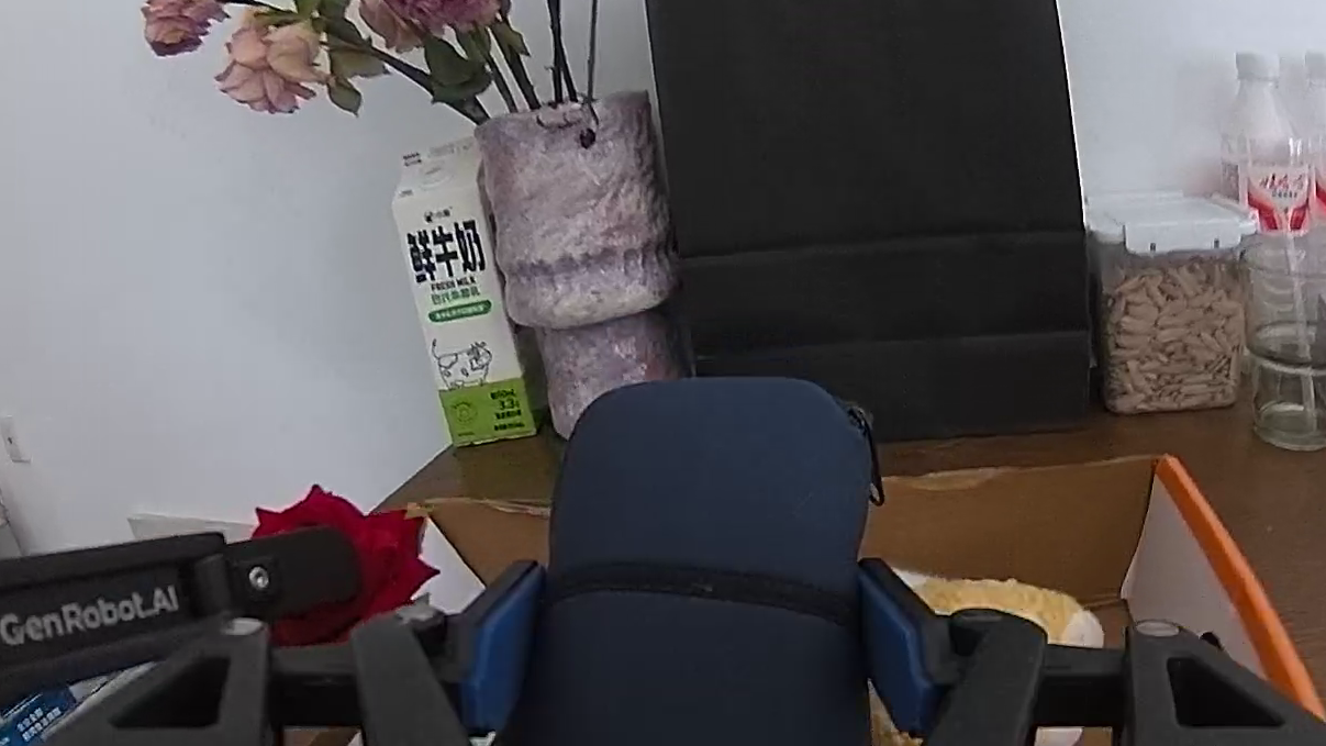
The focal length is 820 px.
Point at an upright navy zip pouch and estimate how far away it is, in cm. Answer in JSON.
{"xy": [709, 557], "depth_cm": 12.6}
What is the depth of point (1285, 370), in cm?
37.4
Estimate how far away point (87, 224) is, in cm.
84.4
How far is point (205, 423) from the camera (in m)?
0.890
